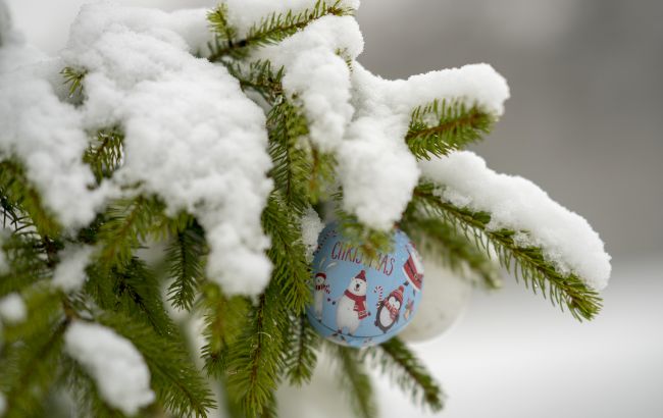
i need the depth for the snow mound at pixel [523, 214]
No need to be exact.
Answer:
Roughly 39 centimeters.
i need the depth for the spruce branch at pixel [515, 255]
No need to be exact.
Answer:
Roughly 38 centimeters.
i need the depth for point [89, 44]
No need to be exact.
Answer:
Roughly 38 centimeters.
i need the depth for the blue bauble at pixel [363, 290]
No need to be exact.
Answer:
Roughly 40 centimeters.
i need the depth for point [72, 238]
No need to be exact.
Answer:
Roughly 37 centimeters.
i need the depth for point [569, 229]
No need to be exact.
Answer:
Roughly 38 centimeters.
